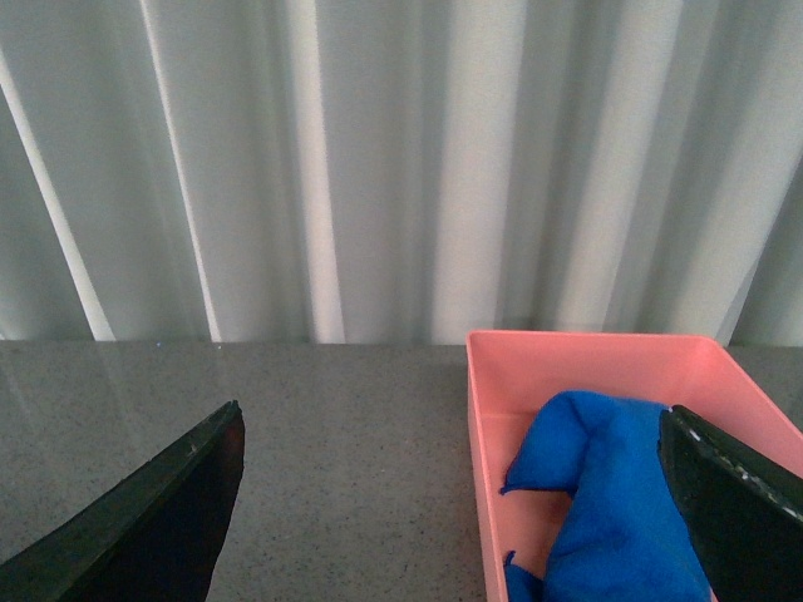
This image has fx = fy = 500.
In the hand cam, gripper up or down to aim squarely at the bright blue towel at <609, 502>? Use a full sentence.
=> For pointing at the bright blue towel at <609, 502>, the required shift in the wrist image is down.
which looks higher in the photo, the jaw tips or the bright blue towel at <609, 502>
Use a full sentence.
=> In the photo, the jaw tips appear higher than the bright blue towel at <609, 502>.
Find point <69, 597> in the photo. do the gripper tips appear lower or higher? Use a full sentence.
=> The gripper tips are higher in the photo.
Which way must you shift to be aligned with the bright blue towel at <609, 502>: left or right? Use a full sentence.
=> To center on the bright blue towel at <609, 502>, the arm must translate right.
